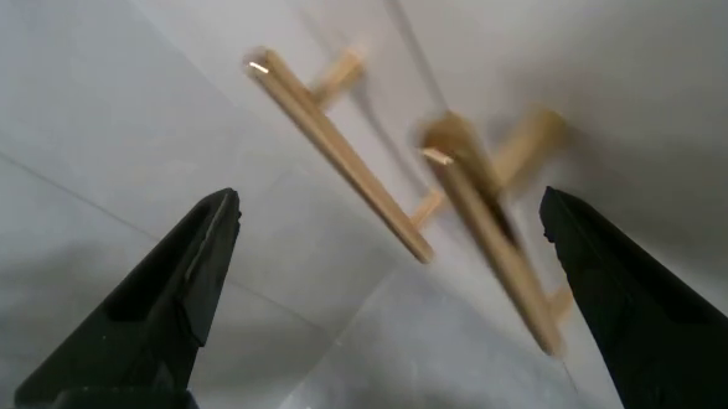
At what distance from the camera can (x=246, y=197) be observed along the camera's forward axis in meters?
0.65

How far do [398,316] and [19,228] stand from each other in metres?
0.66

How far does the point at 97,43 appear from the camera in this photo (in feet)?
1.49

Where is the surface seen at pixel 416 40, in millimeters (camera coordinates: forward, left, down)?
(134, -17, -54)

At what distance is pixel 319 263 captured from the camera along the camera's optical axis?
79.2 centimetres

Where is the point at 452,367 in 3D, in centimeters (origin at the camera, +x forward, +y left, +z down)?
(75.6, -16.6, 30.8)

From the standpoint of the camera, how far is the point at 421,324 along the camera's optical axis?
32.53 inches

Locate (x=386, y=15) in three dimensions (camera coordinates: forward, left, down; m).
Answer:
(0.135, -0.007, -0.063)

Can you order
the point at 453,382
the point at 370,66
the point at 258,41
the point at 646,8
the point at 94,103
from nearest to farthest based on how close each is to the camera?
the point at 646,8
the point at 370,66
the point at 258,41
the point at 94,103
the point at 453,382

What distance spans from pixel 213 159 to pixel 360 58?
47.1 cm

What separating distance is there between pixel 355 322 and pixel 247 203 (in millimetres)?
419

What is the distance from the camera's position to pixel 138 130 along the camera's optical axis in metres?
0.52

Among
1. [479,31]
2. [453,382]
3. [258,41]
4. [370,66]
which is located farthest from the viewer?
[453,382]

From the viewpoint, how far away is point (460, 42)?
0.391 feet

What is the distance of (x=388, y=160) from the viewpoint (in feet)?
0.86

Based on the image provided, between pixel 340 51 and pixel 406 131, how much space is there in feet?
0.17

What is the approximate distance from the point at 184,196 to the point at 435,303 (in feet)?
1.71

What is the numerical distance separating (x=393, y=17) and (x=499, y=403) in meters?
0.72

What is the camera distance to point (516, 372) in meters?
0.69

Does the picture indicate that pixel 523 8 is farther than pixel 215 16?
No

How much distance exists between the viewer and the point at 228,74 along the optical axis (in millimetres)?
440

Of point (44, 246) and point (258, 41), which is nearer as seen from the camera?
point (258, 41)
